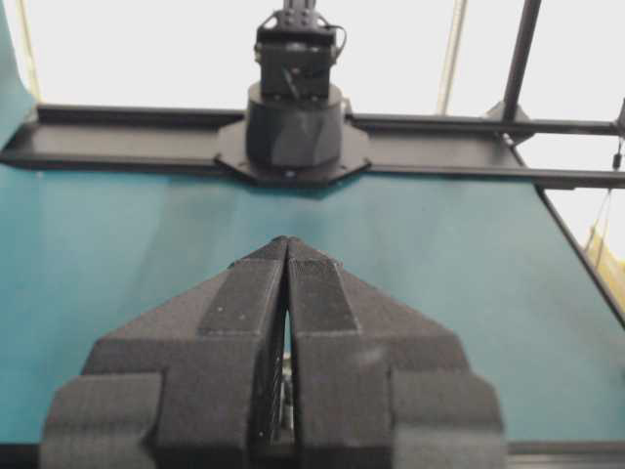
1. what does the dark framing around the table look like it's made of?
black metal
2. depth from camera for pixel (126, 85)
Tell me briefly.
61.8 inches, roughly.
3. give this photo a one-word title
robotics
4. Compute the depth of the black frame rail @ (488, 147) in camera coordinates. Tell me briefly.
Its depth is about 32.6 inches.
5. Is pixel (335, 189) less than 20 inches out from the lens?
No.
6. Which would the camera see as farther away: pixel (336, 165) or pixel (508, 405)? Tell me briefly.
That's pixel (336, 165).
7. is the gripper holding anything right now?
no, it doesn't look like the gripper is holding anything.
